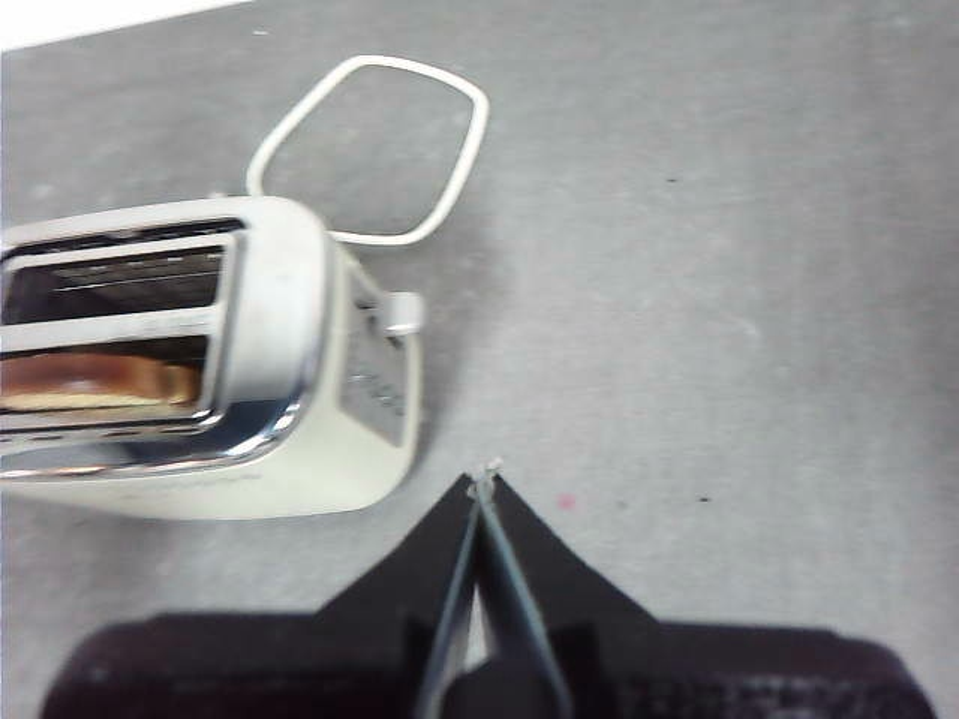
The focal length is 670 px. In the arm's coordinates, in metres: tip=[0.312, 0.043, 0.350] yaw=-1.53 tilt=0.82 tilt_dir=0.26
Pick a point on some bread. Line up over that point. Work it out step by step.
Bread: pixel (65, 381)
Spot straight below the gripper: (604, 608)
Gap right in the image ~ -0.223 m
Gap up in the image ~ 0.083 m
Image right, in the arm's axes = (cos(yaw), sin(yaw)) = (cos(-1.53), sin(-1.53)) = (0.041, -0.999)
Image up, in the arm's axes = (-sin(yaw), cos(yaw)) = (0.999, 0.041)
Move = gap right * image right + gap up * image up = -0.223 * (0.041, -0.999) + 0.083 * (0.999, 0.041) = (0.074, 0.226) m
New position = tip + move = (0.312, 0.043) + (0.074, 0.226) = (0.386, 0.269) m
Length of the move = sqrt(0.074**2 + 0.226**2) = 0.238 m
Lined up to begin with (within 0.02 m)? 0.238 >= 0.02, so no
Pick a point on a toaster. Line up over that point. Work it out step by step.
Toaster: pixel (207, 363)
Spot straight below the gripper: (604, 608)
Gap right in the image ~ -0.180 m
Gap up in the image ~ 0.104 m
Image right, in the arm's axes = (cos(yaw), sin(yaw)) = (cos(-1.53), sin(-1.53)) = (0.041, -0.999)
Image up, in the arm's axes = (-sin(yaw), cos(yaw)) = (0.999, 0.041)
Move = gap right * image right + gap up * image up = -0.180 * (0.041, -0.999) + 0.104 * (0.999, 0.041) = (0.097, 0.184) m
New position = tip + move = (0.312, 0.043) + (0.097, 0.184) = (0.409, 0.227) m
Length of the move = sqrt(0.097**2 + 0.184**2) = 0.208 m
Lined up to begin with (within 0.02 m)? 0.208 >= 0.02, so no
